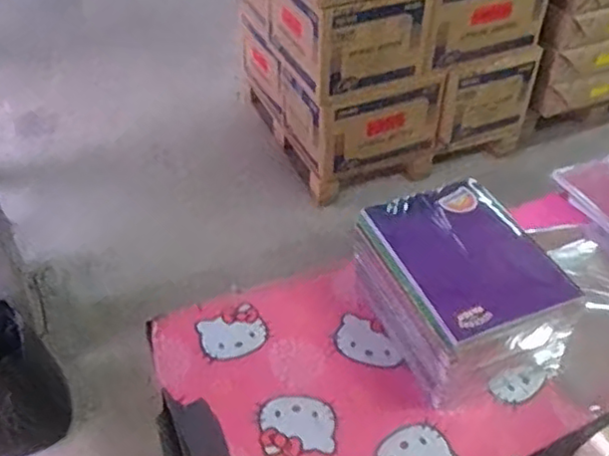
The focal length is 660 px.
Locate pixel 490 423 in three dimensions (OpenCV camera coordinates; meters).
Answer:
(0.195, 0.206, 0.709)

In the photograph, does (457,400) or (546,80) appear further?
(546,80)

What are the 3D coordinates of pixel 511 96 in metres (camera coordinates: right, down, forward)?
(0.737, -0.471, 2.412)

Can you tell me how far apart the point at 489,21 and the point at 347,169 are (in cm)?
64.3

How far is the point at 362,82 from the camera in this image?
2085mm

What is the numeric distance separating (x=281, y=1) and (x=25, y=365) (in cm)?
140.8

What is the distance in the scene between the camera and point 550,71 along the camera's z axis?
2.395 meters

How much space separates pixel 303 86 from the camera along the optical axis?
7.155 feet

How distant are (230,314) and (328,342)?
0.124m

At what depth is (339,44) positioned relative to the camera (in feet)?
6.383

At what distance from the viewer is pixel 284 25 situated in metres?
2.199

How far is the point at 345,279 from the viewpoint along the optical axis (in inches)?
32.81

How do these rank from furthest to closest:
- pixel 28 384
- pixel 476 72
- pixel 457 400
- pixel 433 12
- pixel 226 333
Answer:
1. pixel 476 72
2. pixel 433 12
3. pixel 28 384
4. pixel 226 333
5. pixel 457 400

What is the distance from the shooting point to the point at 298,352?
0.772 meters

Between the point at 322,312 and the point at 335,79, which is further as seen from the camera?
the point at 335,79

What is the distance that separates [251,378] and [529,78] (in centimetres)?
197.6

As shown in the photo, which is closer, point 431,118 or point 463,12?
point 463,12

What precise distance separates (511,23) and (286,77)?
2.505 feet

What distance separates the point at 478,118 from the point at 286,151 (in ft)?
2.315

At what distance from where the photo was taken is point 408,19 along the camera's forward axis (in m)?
1.986

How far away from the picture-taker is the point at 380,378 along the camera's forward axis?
74.9 centimetres

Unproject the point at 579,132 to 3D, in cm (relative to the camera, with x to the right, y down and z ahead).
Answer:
(108.4, -37.6, 268.9)

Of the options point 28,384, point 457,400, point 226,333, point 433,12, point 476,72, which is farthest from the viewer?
point 476,72
